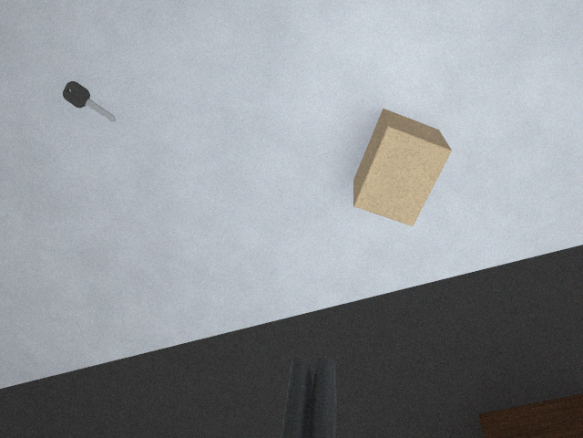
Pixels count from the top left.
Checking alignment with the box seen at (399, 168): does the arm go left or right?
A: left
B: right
B
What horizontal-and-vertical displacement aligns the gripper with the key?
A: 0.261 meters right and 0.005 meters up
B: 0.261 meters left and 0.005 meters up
B
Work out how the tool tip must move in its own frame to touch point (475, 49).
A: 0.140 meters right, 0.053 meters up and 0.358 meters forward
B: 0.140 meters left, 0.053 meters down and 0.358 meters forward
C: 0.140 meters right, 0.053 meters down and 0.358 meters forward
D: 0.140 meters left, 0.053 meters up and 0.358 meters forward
A
